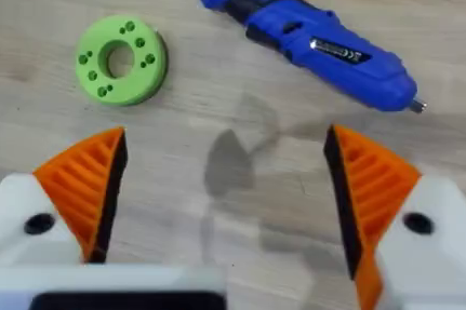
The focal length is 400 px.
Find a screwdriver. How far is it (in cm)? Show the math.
Location: (311, 36)
Endpoints: (302, 68), (333, 13)
Size in the image = √((333 - 302)² + (68 - 13)²) = 63 px
Actual size ≈ 5.5 cm
Depth = focal length × actual size / size in the image = 400 × 5.5 / 63 = 34.9 cm
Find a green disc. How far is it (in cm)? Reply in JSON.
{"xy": [120, 58], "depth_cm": 40.2}
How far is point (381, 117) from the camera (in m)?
0.359
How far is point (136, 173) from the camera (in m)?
0.395
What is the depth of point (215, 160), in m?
0.382
